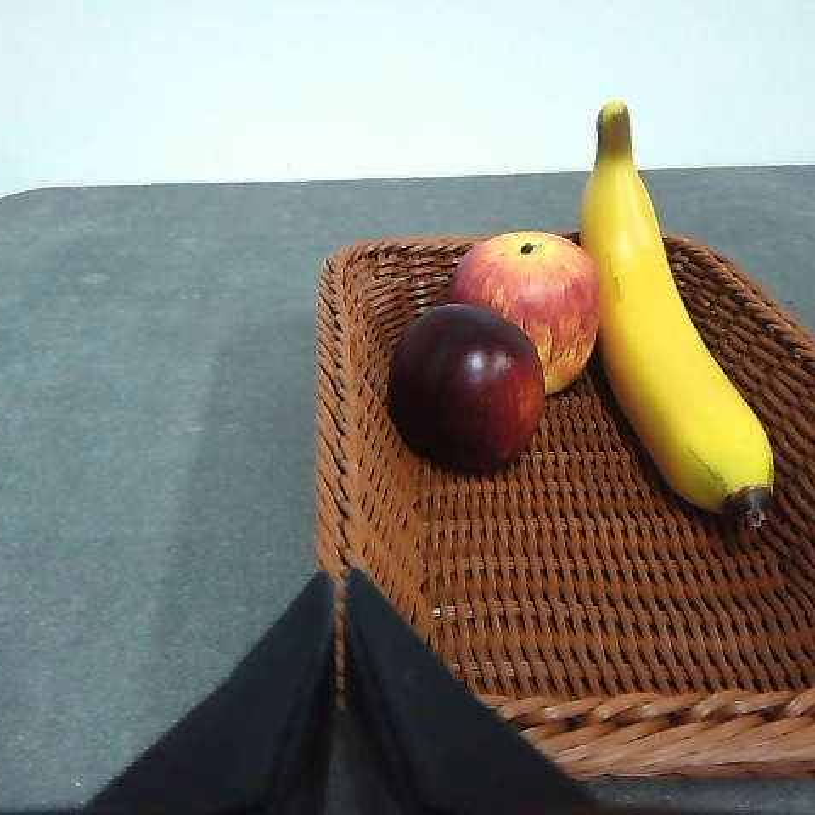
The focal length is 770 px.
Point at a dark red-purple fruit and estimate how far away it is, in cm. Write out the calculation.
Position in the image: (466, 377)
Edge pixels: (394, 351), (536, 423)
Span in the image = √((536 − 394)² + (423 − 351)²) = 159 px
Real span ≈ 6.4 cm
Depth = focal length × real span / span in the image = 770 × 6.4 / 159 = 31.0 cm
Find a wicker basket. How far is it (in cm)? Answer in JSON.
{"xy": [654, 637], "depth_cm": 25.1}
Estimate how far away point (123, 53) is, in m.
0.641
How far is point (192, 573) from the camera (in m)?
0.291
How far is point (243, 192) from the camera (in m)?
0.689
